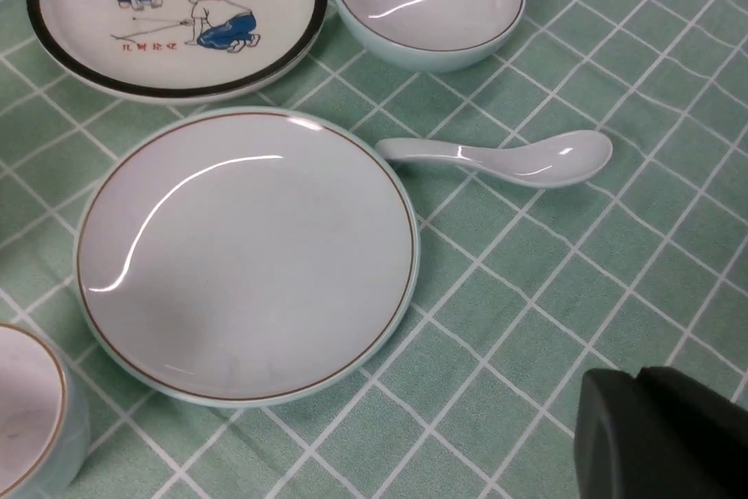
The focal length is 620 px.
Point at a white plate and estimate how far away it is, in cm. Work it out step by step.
Pixel: (248, 248)
Endpoints: (79, 291), (416, 223)
Size in pixels = √((416 - 79)² + (291 - 223)²) = 344 px
Physical size ≈ 17.7 cm
Distance = focal length × physical size / size in pixels = 620 × 17.7 / 344 = 31.9 cm
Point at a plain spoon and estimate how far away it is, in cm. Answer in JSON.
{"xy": [553, 163], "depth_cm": 38.9}
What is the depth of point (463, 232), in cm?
37.8
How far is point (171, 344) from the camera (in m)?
0.31
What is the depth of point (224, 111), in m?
0.37
